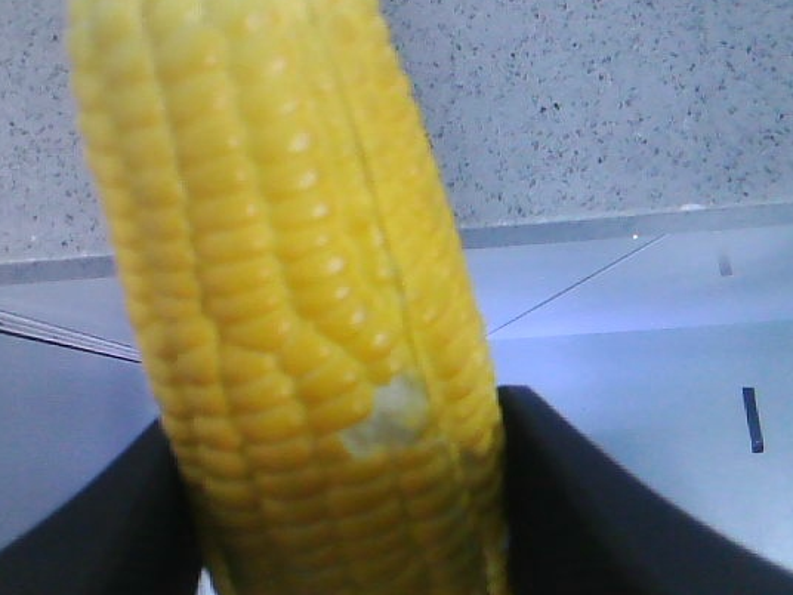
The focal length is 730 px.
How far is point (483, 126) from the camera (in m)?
0.298
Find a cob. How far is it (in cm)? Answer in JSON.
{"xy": [305, 320], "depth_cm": 8.3}
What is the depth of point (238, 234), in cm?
8.2
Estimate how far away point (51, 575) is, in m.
0.071
